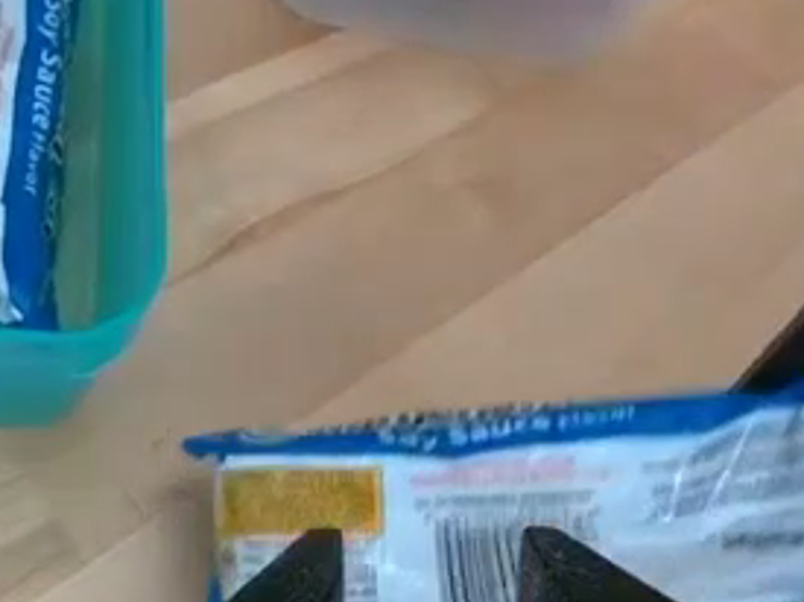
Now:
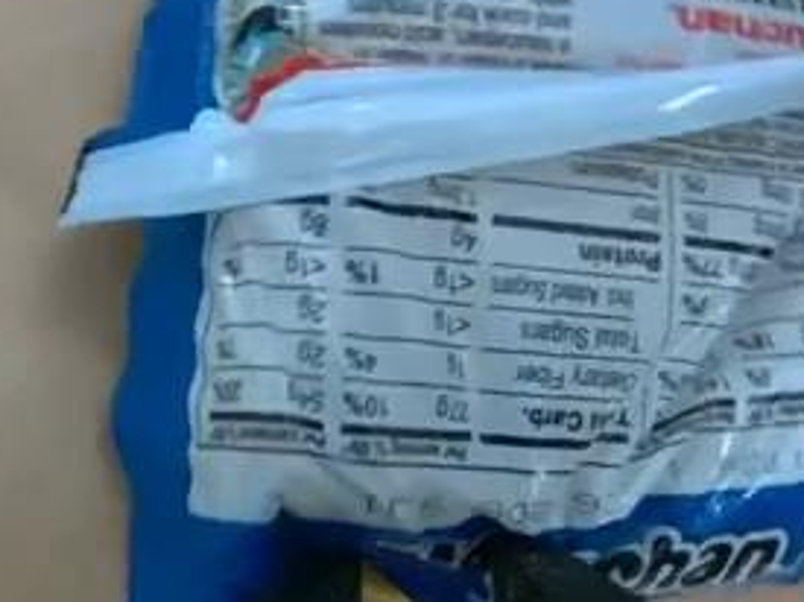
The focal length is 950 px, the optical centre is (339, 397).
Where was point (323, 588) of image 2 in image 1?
on the gripper
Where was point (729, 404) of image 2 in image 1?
out of view
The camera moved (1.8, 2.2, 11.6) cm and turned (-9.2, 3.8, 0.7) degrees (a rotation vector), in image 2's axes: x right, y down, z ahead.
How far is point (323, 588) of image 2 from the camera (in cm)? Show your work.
In image 1: it moves with the camera, so can't triangulate
Depth by eye ≈ 8.7 cm
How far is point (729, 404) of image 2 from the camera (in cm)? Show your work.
In image 1: out of view, so can't triangulate
Depth by eye ≈ 11.2 cm
